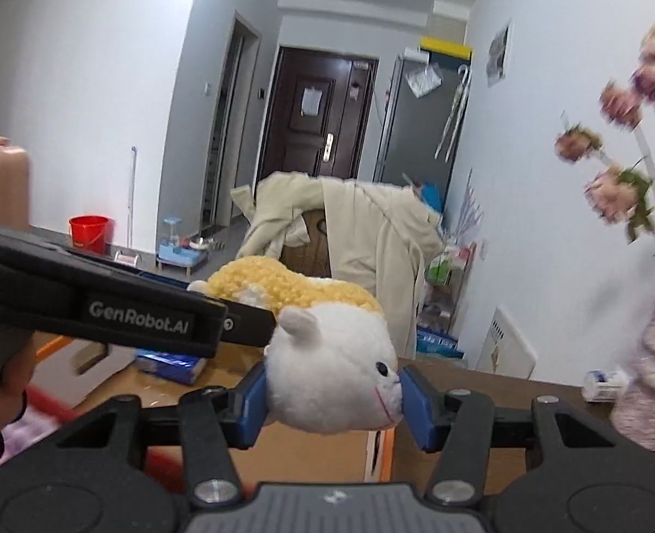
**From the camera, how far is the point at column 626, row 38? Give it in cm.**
Close to 66.0 cm.

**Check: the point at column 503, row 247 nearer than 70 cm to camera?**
no

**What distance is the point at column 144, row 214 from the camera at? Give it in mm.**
2687 mm.

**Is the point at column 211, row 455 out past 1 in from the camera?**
yes

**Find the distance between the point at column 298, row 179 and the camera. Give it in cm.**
About 109.4 cm from the camera.

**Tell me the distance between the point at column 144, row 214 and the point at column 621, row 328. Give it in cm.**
283.5 cm or so.

